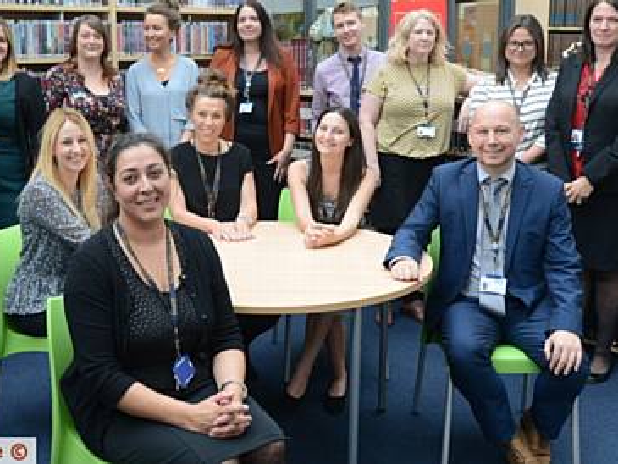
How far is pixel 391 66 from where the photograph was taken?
4.24 meters

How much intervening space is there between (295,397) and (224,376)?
1351 mm

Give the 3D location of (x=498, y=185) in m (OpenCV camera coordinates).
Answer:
(0.63, -0.15, 2.91)

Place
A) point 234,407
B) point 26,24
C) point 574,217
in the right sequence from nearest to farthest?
point 234,407, point 574,217, point 26,24

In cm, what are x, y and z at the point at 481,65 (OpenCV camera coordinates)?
(113, -110, 576)

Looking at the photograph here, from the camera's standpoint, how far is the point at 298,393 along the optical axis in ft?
11.4

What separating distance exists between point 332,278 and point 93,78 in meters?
2.04

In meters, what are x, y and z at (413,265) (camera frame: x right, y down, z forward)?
(0.33, 0.10, 2.71)

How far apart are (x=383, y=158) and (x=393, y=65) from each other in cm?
46

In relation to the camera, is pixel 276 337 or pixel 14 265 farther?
pixel 276 337

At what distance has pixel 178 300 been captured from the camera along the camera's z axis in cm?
214

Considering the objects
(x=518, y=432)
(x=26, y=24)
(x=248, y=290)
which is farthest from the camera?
(x=26, y=24)

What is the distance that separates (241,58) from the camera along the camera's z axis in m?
4.50

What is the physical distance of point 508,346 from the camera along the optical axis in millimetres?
2871

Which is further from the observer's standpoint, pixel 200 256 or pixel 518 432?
pixel 518 432

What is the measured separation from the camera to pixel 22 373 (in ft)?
12.5

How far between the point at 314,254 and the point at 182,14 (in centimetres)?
284

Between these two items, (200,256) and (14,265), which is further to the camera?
(14,265)

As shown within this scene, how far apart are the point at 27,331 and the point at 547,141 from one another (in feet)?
7.63

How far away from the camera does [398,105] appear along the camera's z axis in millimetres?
4207

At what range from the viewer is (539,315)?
9.46 ft

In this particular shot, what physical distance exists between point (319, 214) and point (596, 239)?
1244mm

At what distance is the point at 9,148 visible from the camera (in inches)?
153
